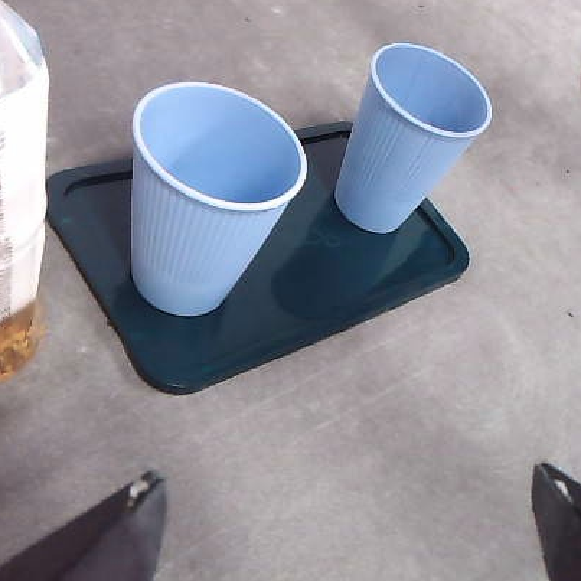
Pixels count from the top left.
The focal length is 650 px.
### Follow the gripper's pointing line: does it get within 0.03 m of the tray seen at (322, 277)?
No

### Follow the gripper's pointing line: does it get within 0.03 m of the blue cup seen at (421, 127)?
No

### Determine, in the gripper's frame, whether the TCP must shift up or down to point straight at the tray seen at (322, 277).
Down

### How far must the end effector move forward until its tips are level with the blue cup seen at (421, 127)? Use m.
0.303 m

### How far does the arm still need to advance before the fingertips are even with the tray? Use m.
0.319 m

